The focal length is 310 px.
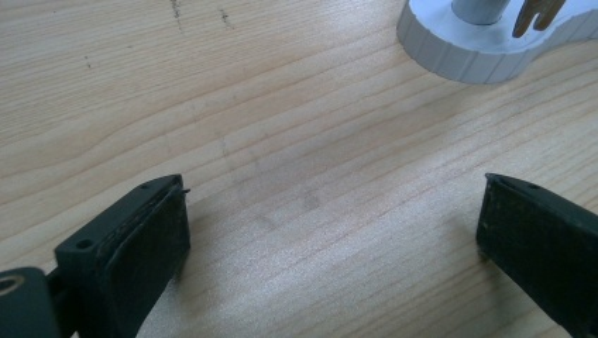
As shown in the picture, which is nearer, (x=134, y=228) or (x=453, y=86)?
(x=134, y=228)

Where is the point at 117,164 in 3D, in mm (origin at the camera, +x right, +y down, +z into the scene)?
(-66, -2, 111)

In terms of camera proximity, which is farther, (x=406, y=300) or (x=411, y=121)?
(x=411, y=121)

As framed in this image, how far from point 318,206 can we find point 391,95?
0.188 ft

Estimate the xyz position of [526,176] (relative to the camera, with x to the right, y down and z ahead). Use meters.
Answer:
(0.081, 0.003, 0.108)

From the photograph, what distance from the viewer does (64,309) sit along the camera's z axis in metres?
0.052

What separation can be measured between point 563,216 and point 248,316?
8.2 cm

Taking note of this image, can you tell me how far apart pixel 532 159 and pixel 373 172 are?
59 mm

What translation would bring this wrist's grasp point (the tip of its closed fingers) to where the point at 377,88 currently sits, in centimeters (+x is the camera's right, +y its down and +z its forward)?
(2.3, -4.1, 1.3)

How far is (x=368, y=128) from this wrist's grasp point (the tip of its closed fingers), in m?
0.029

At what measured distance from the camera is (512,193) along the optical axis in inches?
3.00

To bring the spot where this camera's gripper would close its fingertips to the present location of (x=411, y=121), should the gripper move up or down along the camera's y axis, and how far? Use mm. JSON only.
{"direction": "up", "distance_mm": 26}

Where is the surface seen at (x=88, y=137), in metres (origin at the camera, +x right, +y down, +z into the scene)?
(-0.081, -0.012, 0.117)

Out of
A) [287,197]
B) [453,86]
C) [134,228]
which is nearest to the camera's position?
[134,228]

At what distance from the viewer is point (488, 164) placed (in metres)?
0.110

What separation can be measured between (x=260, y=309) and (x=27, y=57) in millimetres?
150

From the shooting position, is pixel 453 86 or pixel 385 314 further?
pixel 453 86

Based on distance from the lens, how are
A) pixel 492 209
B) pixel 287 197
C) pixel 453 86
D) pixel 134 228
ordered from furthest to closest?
pixel 453 86 > pixel 287 197 > pixel 492 209 > pixel 134 228

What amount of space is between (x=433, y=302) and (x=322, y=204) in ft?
0.145

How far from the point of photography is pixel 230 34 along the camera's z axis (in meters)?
0.142

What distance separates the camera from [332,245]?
9.7 cm

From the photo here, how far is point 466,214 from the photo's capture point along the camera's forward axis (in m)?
0.102

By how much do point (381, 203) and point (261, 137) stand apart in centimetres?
5.0

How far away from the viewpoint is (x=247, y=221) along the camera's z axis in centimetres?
10.1

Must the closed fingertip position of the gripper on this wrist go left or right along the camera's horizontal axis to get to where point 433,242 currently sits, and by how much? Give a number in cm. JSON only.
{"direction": "right", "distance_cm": 3.3}

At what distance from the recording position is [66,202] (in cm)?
10.5

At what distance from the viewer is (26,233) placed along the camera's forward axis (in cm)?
9.9
